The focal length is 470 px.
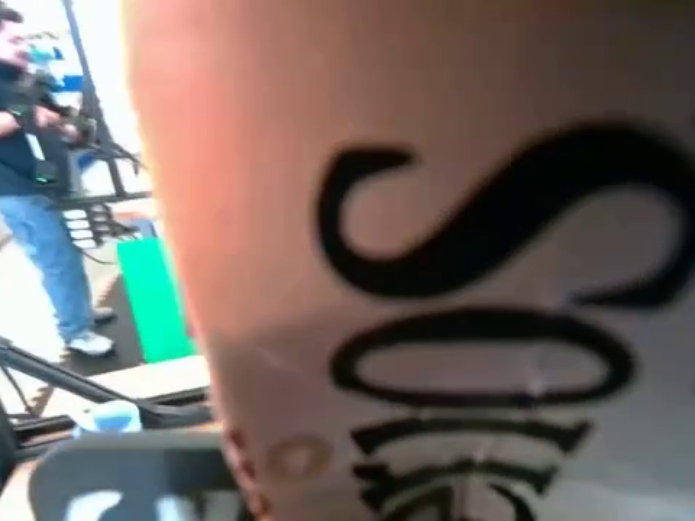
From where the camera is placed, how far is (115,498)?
0.119 ft

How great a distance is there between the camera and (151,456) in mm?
35

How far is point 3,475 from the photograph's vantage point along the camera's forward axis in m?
0.714

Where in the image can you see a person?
[23, 172]

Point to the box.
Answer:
(494,290)

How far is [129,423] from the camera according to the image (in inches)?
26.43

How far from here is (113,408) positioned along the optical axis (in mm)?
696

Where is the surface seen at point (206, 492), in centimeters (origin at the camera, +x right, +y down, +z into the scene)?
(-1.1, 1.8, 3.6)

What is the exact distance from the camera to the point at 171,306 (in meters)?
1.797

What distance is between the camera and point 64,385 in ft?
2.357

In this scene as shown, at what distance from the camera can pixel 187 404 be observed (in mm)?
833
